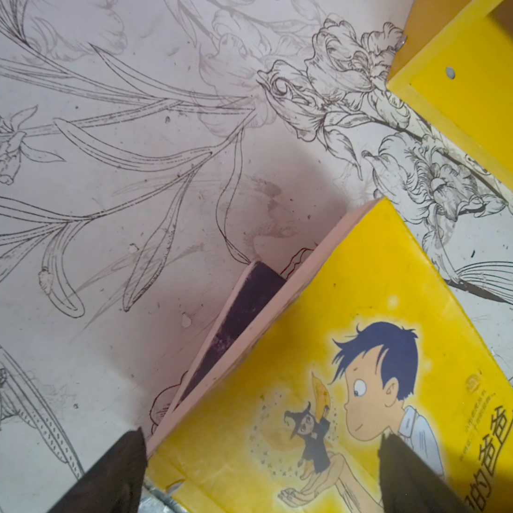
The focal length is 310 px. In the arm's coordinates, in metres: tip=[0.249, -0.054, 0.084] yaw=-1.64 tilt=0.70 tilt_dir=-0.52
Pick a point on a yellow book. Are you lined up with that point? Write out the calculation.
Yellow book: at (360, 358)
Going straight down, the gripper lands at: (231, 425)
Gap right in the picture ≈ 0.059 m
Gap up in the picture ≈ 0.023 m
Picture right, in the arm's axes = (cos(yaw), sin(yaw)) = (cos(-1.64), sin(-1.64)) = (-0.069, -0.998)
Picture up, in the arm's axes = (-sin(yaw), cos(yaw)) = (0.998, -0.069)
Move = gap right × picture right + gap up × picture up = 0.059 × (-0.069, -0.998) + 0.023 × (0.998, -0.069) = (0.019, -0.060) m
Target = tip + move = (0.249, -0.054) + (0.019, -0.060) = (0.268, -0.114) m
Length of the move = √(0.019² + (-0.060)²) = 0.063 m
Lined up (within 0.02 m)? 0.063 ≥ 0.02, so no
